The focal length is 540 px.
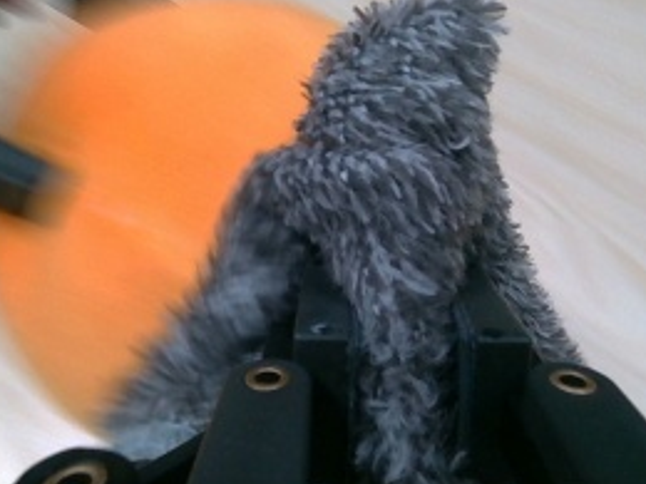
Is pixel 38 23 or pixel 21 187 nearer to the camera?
pixel 21 187

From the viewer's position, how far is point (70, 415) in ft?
0.55

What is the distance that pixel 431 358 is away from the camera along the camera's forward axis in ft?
0.26

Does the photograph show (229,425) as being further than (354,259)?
No

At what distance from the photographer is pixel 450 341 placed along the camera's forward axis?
8.0cm

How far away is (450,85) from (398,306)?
35 millimetres

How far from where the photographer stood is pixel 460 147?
8.4cm

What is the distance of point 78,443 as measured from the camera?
16.4 cm

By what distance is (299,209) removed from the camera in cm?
8.7

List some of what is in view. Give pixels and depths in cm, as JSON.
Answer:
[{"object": "grey cloth", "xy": [406, 204], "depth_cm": 8.1}]

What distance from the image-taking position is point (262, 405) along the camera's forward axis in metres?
0.06

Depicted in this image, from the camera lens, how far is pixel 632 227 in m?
0.19

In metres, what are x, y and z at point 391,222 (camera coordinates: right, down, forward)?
(0.010, -0.003, 0.081)

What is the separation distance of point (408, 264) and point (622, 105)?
7.97 inches

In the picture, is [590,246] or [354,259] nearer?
[354,259]

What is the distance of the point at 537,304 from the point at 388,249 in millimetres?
33

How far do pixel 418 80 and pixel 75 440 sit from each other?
149 millimetres

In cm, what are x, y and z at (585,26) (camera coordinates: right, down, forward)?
(13.2, -10.9, 26.9)
